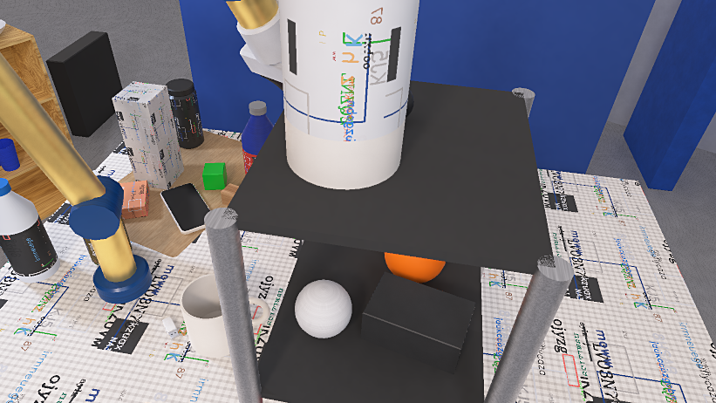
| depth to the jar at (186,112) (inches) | 43 |
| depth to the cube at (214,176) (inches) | 40 |
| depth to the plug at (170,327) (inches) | 30 |
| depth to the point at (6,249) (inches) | 31 |
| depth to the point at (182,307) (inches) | 27 |
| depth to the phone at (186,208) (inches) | 38 |
